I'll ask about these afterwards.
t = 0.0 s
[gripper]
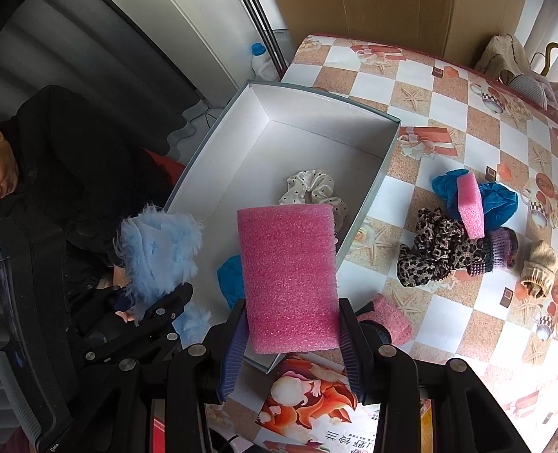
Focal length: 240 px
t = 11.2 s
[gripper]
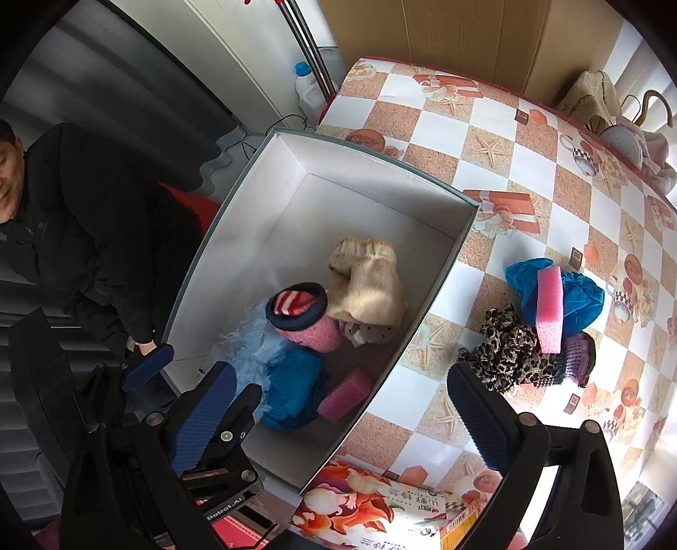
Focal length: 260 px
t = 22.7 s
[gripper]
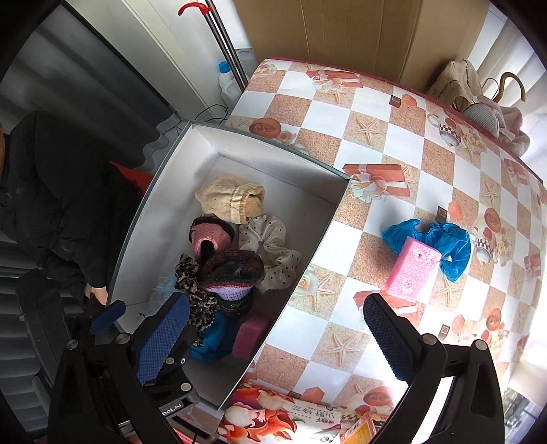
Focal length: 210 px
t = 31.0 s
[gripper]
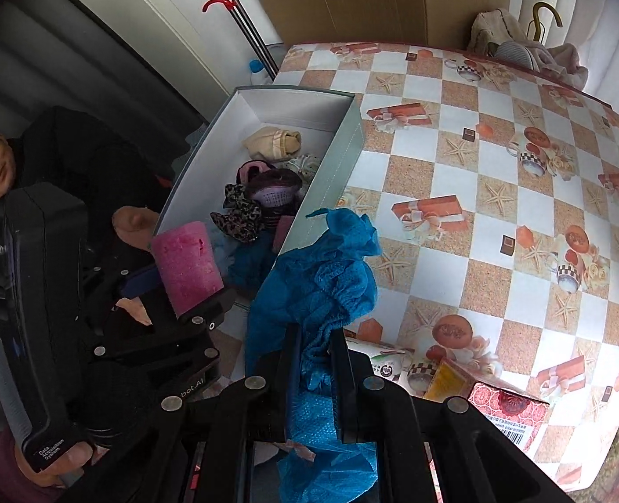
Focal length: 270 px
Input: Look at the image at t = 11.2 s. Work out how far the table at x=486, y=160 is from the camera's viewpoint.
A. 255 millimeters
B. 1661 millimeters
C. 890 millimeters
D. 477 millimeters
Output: A
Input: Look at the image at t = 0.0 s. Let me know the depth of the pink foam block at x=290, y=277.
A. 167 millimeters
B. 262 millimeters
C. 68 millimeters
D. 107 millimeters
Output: D
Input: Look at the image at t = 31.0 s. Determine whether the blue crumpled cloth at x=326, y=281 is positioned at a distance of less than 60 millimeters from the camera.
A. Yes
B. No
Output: B
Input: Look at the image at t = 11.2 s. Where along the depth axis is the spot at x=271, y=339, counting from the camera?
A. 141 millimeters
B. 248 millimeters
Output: B
